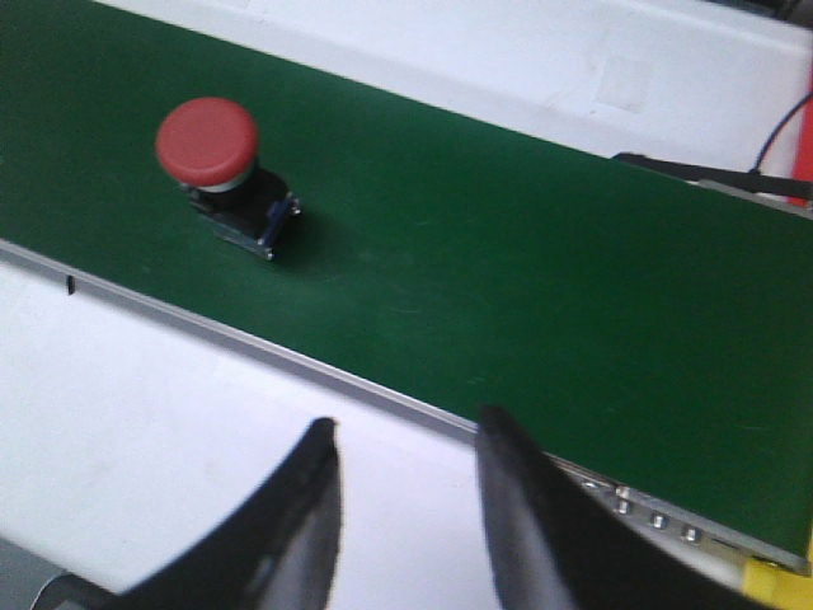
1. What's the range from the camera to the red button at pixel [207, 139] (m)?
0.227
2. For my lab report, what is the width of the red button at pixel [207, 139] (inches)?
1.4
